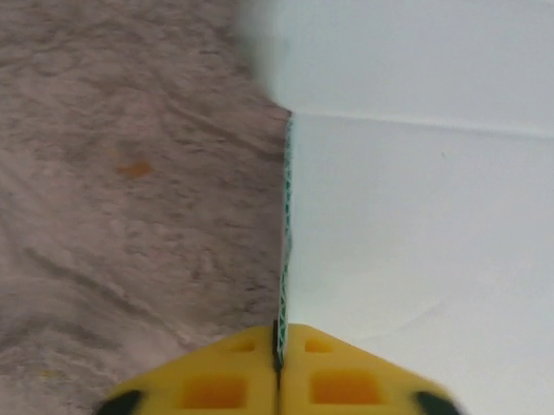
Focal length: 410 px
checking depth order, the point at (127,398) or the point at (473,65) nearer the camera?
the point at (127,398)
Could you estimate how far the point at (319,390) is from the camera? Report lengths in meters.
approx. 0.072 m
If I'm looking through this camera, how far away is the point at (522,4)? Report lengths in meters.
approx. 0.122 m
Guess how far the point at (79,244) is from the lens. Report lengths in meters.
approx. 0.102 m
